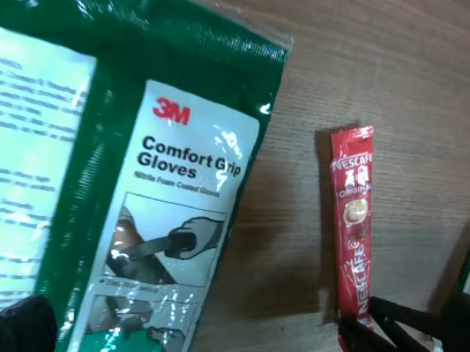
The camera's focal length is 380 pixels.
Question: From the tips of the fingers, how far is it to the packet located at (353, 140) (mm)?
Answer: 151 mm

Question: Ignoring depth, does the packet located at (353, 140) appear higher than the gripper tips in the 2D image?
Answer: yes

